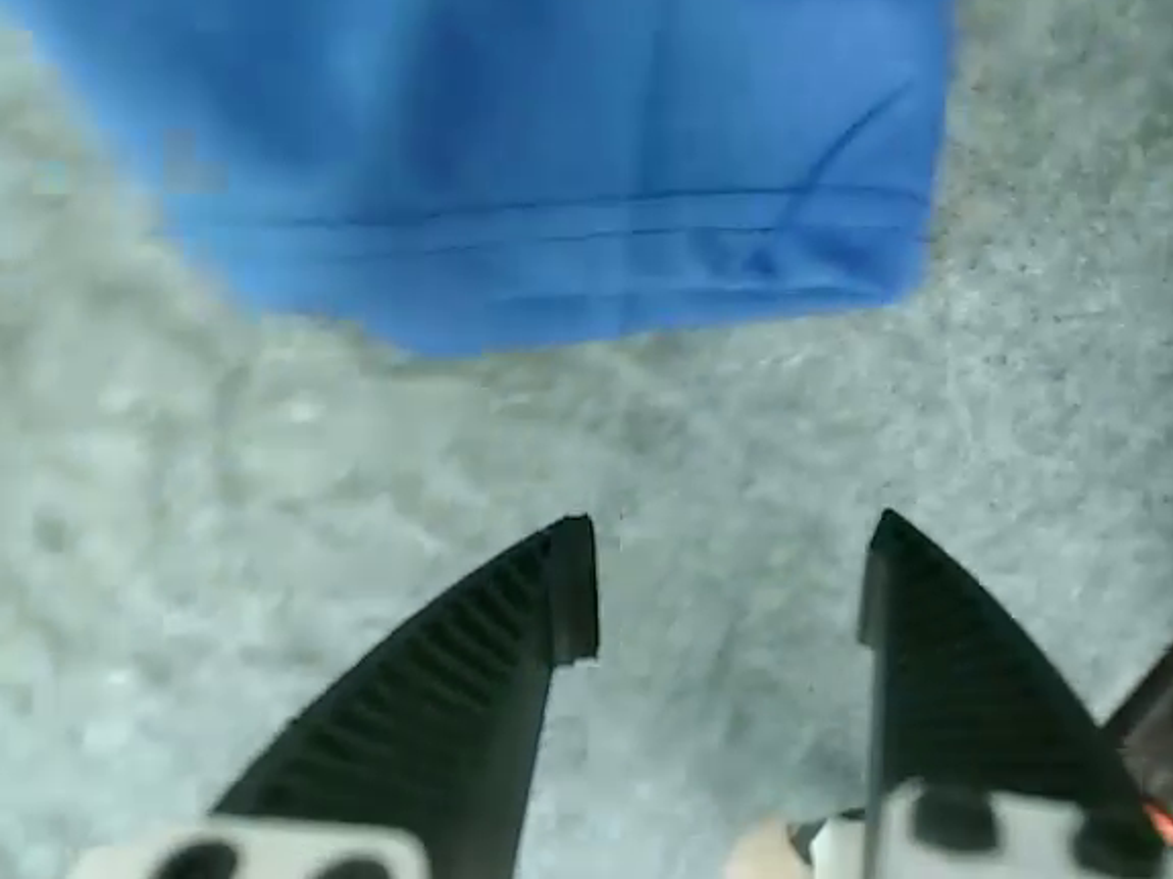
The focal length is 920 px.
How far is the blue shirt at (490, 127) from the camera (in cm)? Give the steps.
Actual size ≈ 15.5 cm
Edge pixels: (105, 127), (943, 127)
Size in pixels = 943 - 105 = 838 px
Depth = focal length × actual size / size in pixels = 920 × 15.5 / 838 = 17.0 cm
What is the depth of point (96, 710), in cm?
21.2
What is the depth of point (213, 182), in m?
0.175
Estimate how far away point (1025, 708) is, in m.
0.091
